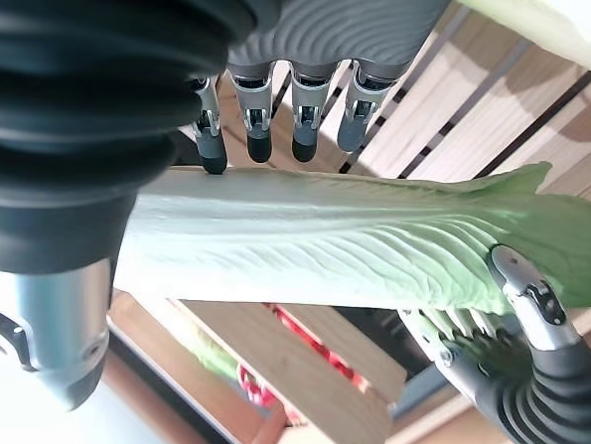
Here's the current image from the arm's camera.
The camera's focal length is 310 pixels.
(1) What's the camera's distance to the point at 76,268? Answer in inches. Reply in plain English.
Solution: From the lens, the point at 76,268 is about 2.3 inches away.
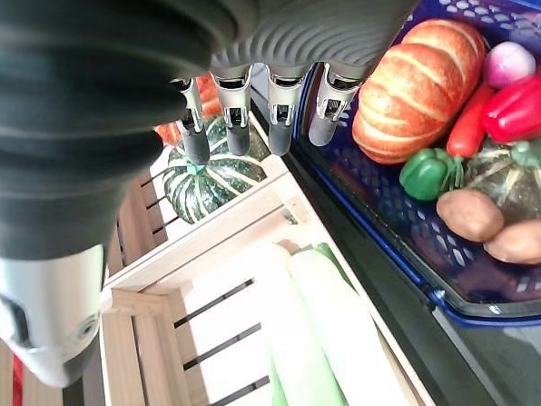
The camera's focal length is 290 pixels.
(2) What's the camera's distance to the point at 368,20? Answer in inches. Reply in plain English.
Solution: From the lens, the point at 368,20 is about 3.1 inches away.
